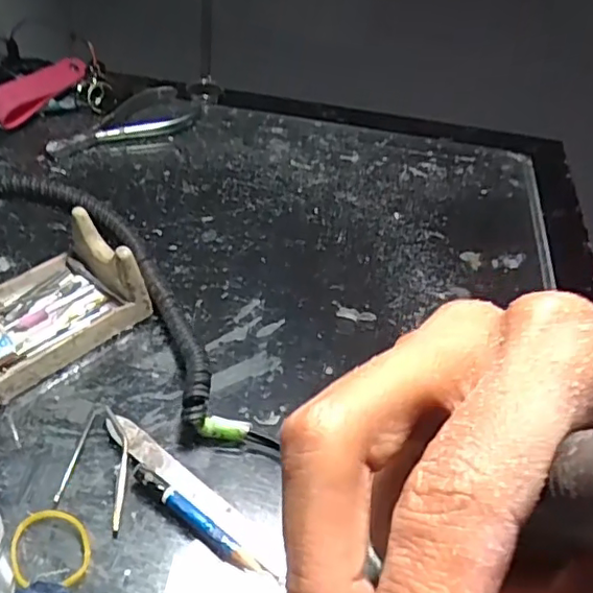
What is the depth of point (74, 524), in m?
0.240
